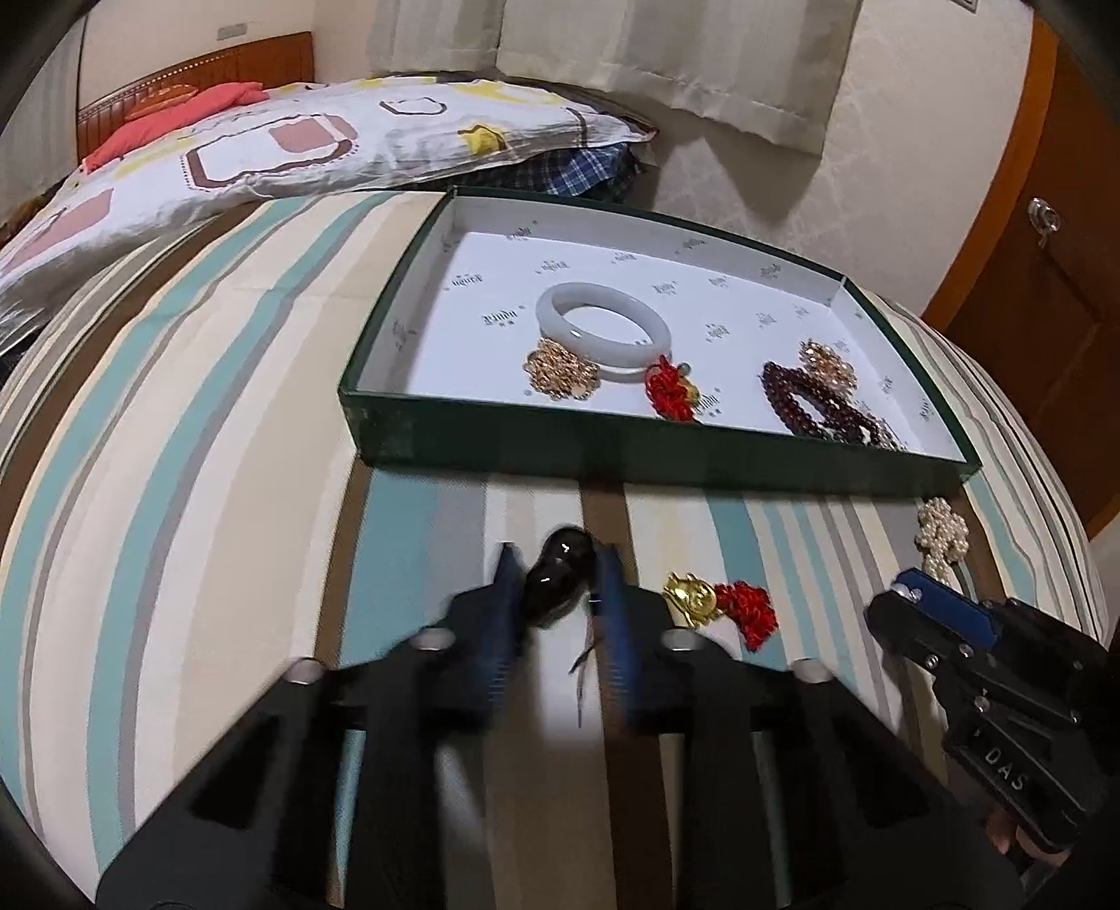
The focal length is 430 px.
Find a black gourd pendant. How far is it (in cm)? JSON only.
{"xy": [557, 578], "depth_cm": 11.7}
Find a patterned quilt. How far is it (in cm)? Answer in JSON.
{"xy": [281, 155], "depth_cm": 37.9}
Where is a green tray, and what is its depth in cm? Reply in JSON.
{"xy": [631, 456], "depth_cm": 14.4}
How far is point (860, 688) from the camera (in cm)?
11.5
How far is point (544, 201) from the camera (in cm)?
25.9
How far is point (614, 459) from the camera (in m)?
0.145
